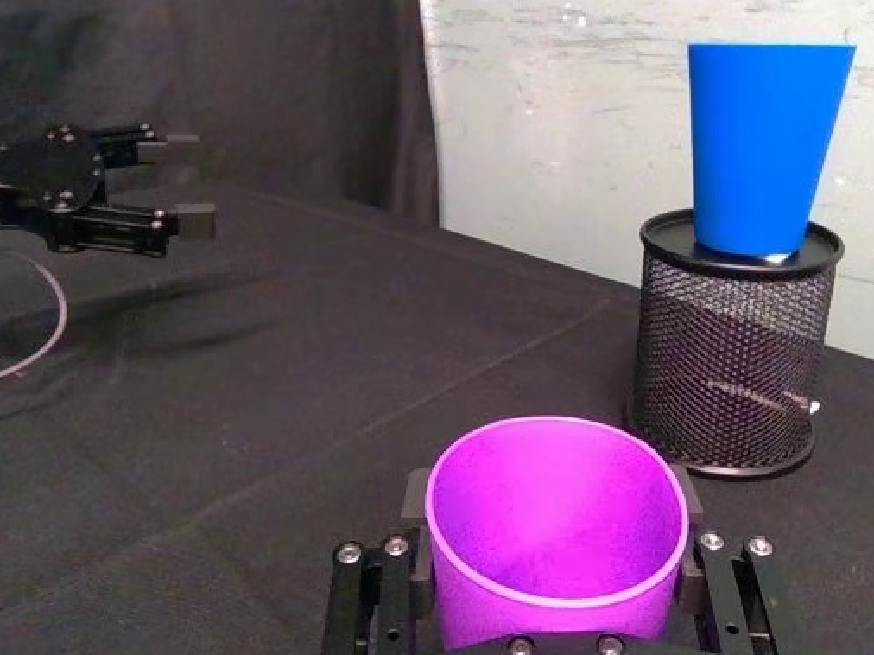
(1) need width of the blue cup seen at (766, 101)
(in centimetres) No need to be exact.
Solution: about 5 centimetres
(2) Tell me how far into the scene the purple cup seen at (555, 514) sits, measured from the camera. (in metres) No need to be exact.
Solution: about 0.17 metres
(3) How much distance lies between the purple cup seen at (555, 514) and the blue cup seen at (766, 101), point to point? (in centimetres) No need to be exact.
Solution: about 17 centimetres
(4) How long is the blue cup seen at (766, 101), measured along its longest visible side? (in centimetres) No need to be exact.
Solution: about 8 centimetres
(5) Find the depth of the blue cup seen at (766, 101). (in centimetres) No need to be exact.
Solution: about 25 centimetres
